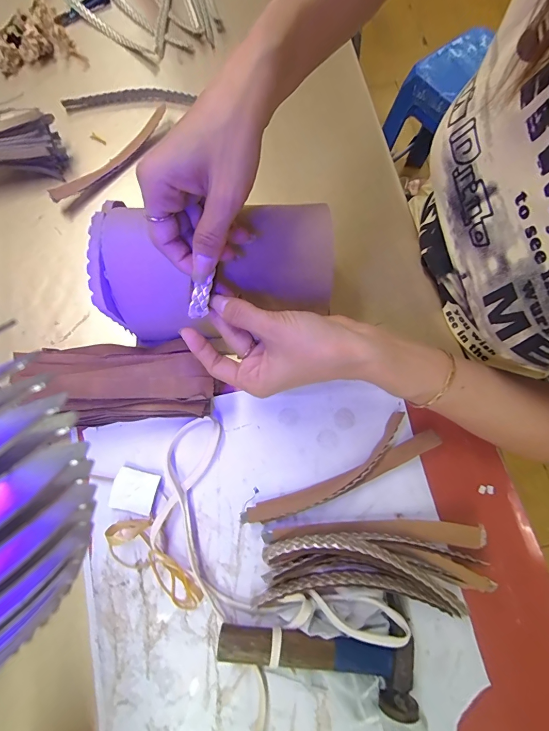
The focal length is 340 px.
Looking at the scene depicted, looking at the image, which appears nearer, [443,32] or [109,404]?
[109,404]

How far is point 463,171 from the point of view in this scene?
0.233 m

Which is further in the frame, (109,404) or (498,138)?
(109,404)

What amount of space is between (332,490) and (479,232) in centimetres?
23.6

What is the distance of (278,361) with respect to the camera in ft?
0.805

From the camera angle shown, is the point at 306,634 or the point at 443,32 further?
the point at 443,32

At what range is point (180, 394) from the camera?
0.311 meters

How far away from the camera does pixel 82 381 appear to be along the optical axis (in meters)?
0.309

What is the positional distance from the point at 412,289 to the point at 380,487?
224mm

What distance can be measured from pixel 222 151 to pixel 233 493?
0.281 metres

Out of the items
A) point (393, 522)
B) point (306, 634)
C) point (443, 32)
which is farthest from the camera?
point (443, 32)

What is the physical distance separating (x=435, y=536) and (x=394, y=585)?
2.21 inches

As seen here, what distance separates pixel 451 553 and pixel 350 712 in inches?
5.84

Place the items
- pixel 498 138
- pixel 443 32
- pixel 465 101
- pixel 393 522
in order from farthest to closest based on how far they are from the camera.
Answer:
pixel 443 32 > pixel 393 522 > pixel 465 101 > pixel 498 138

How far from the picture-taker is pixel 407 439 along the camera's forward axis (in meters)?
0.337

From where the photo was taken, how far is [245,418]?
34.9 centimetres

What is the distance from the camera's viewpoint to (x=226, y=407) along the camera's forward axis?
35.1 cm

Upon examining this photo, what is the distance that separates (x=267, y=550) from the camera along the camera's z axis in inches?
12.20

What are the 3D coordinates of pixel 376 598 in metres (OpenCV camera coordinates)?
(0.087, 0.197, 0.292)

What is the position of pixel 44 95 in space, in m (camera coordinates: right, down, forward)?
(-0.300, -0.353, 0.450)

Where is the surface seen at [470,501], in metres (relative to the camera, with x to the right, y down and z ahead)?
(0.187, 0.130, 0.328)

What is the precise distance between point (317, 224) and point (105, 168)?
12.36 inches

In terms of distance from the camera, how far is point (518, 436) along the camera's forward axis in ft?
0.896
